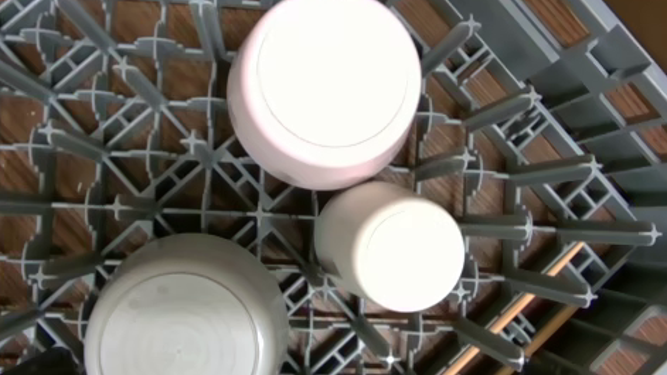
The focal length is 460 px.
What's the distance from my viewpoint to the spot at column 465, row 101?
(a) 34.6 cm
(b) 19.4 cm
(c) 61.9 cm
a
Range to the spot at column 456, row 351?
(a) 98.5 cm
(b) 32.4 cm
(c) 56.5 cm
b
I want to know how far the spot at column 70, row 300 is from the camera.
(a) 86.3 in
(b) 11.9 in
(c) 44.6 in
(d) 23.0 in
b
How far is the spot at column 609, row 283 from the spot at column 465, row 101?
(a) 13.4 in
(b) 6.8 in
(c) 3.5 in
b
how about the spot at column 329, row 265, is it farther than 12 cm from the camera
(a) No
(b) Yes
b
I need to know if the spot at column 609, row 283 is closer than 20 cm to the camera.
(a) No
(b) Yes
a
